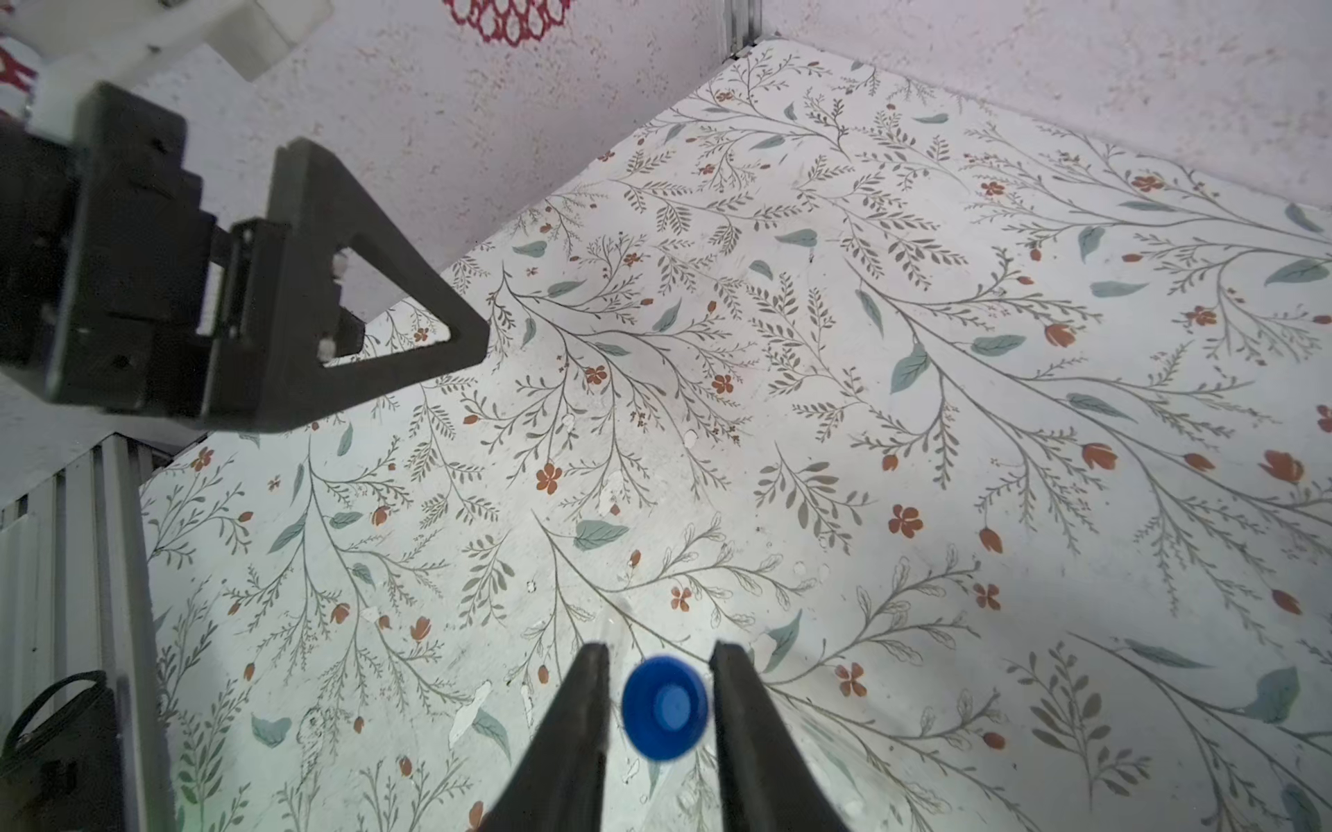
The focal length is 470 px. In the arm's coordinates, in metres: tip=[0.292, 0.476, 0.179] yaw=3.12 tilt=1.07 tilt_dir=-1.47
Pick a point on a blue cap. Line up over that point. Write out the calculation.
Blue cap: pixel (663, 706)
Where the gripper would land: (656, 669)
Gap right in the picture ≈ 0.004 m
Gap up in the picture ≈ -0.007 m
Picture right, in the arm's axes = (cos(yaw), sin(yaw)) = (cos(3.12), sin(3.12)) = (-1.000, 0.022)
Picture up, in the arm's axes = (-sin(yaw), cos(yaw)) = (-0.022, -1.000)
Move = gap right × picture right + gap up × picture up = 0.004 × (-1.000, 0.022) + (-0.007) × (-0.022, -1.000) = (-0.004, 0.007) m
Goal = tip + move = (0.292, 0.476) + (-0.004, 0.007) = (0.288, 0.483) m
Length of the move = √((-0.004)² + 0.007²) = 0.008 m
Lined up to begin with (within 0.02 m)? 0.008 < 0.02, so yes
